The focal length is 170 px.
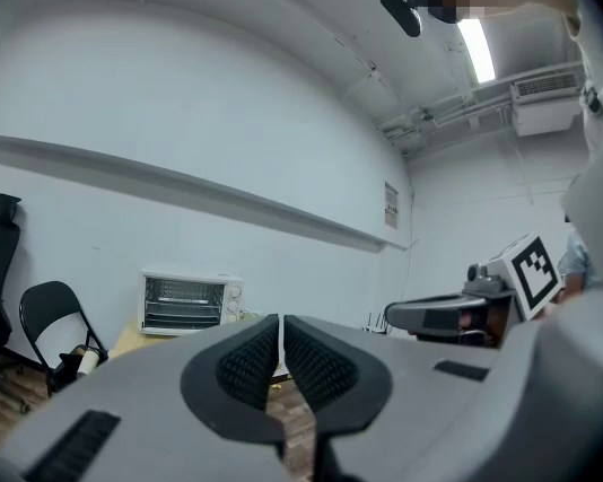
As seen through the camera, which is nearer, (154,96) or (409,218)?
(154,96)

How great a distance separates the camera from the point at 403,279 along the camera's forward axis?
2.61 m

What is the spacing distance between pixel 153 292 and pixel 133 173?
2.385ft

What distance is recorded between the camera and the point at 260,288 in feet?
3.98

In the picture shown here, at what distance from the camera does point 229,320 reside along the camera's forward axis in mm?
688

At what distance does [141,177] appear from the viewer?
0.72 meters

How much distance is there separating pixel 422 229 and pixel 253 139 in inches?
110.14

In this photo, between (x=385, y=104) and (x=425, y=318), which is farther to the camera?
(x=385, y=104)

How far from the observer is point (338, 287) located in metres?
1.73

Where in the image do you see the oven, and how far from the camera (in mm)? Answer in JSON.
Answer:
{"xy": [188, 301], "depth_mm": 784}

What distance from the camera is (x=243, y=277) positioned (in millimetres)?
1135

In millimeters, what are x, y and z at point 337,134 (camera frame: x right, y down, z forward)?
(383, -1069, 1549)

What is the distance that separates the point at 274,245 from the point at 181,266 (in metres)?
0.68

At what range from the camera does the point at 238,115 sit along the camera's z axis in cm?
93.7

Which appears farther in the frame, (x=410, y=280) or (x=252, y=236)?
(x=410, y=280)

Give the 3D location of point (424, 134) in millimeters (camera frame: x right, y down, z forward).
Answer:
(1978, -1619, 2142)

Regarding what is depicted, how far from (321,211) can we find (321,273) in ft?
1.92

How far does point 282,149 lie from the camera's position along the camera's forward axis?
115.2 cm
